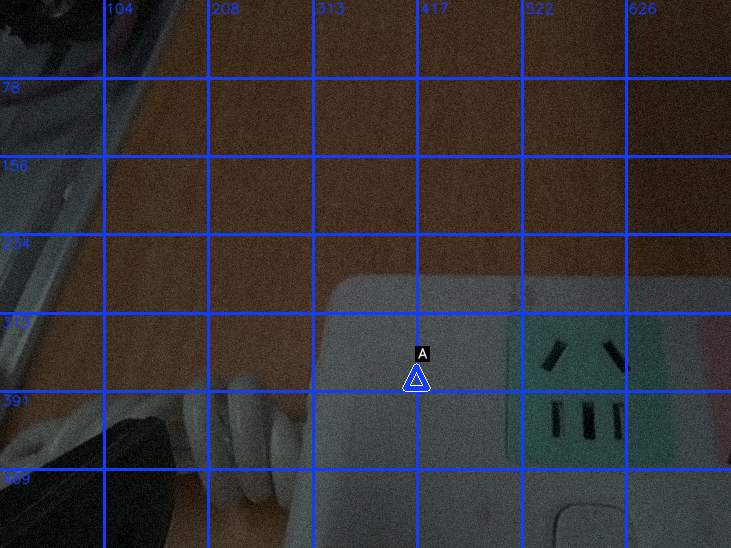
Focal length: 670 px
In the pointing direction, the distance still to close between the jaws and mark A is 4.6 centimetres.
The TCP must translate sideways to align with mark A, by 0.7 centimetres to the left.
